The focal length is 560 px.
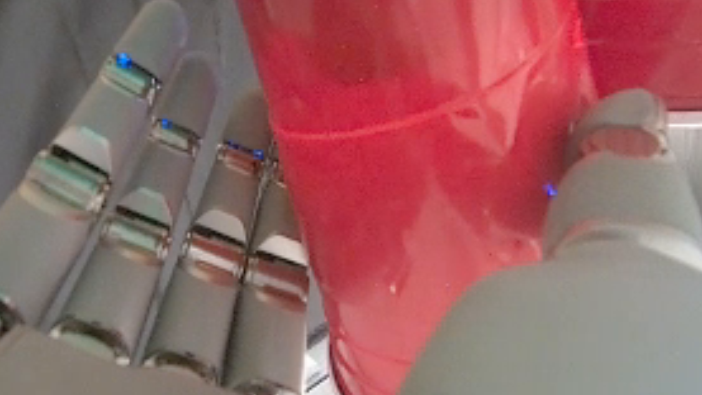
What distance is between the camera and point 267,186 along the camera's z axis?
137mm

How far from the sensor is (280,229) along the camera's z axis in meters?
0.133

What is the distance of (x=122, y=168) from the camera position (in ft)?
0.359

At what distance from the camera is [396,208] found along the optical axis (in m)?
0.108

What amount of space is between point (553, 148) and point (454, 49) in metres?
0.026

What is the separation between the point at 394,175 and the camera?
10.6 centimetres

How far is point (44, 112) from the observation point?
0.640 m

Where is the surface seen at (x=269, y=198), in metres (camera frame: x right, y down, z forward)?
(-0.020, 0.000, 0.136)

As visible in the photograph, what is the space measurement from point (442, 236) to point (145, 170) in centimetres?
6.1

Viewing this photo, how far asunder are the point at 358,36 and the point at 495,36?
0.022 meters

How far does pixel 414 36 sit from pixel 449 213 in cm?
2.9

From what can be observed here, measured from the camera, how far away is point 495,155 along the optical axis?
10.3cm

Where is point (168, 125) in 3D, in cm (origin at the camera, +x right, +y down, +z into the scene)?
(-4.2, -1.5, 12.4)

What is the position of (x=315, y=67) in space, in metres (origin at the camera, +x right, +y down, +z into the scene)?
(-0.007, -0.022, 0.105)

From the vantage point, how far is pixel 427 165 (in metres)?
0.104

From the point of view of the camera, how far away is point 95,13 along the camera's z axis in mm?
660

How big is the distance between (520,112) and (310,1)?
40 mm
